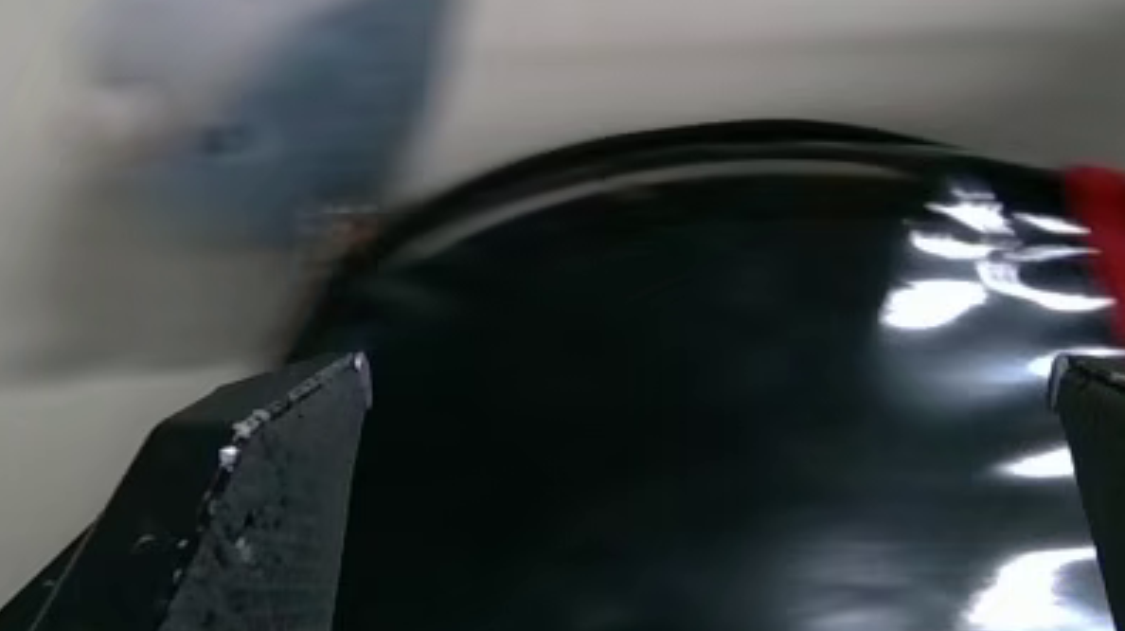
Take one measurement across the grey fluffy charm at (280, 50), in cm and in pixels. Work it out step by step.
Actual size ≈ 6.6 cm
Edge pixels: (91, 38), (437, 61)
Size in the image = √((437 − 91)² + (61 − 38)²) = 347 px
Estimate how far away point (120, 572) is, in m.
0.06
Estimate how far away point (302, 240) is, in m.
0.22
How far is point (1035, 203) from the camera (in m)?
0.22
